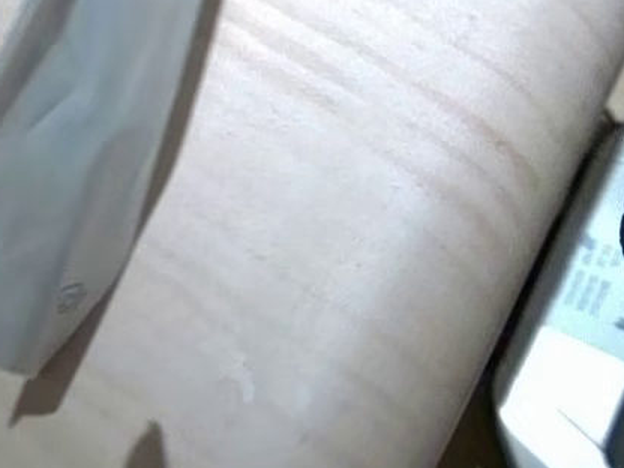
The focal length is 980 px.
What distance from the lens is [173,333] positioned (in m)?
0.270

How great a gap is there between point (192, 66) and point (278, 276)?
0.231 ft

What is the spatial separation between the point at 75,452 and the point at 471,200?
5.11 inches

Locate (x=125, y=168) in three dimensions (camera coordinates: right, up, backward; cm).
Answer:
(-5.0, 1.7, -25.4)

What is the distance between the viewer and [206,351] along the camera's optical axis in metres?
0.269

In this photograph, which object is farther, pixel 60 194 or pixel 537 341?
pixel 537 341

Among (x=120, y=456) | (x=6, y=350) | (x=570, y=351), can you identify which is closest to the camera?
(x=6, y=350)

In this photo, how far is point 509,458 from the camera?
0.767 m

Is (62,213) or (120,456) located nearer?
(62,213)

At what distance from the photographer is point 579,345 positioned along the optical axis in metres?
0.763

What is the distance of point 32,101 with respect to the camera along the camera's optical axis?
0.207m

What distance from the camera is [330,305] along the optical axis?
0.890ft

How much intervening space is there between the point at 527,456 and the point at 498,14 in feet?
1.713

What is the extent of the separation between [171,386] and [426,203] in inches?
3.42

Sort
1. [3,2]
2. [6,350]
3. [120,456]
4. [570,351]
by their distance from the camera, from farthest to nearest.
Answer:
1. [570,351]
2. [3,2]
3. [120,456]
4. [6,350]

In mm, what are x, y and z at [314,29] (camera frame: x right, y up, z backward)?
(-1, 61, -294)

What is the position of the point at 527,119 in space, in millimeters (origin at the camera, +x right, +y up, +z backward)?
(60, 32, -287)

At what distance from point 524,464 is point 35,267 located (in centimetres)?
59.3

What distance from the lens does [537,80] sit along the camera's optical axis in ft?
0.950

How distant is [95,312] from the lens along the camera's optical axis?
27.3cm

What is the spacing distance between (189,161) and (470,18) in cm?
9.2

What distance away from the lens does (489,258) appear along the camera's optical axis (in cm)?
28.0

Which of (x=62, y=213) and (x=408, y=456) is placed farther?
(x=408, y=456)
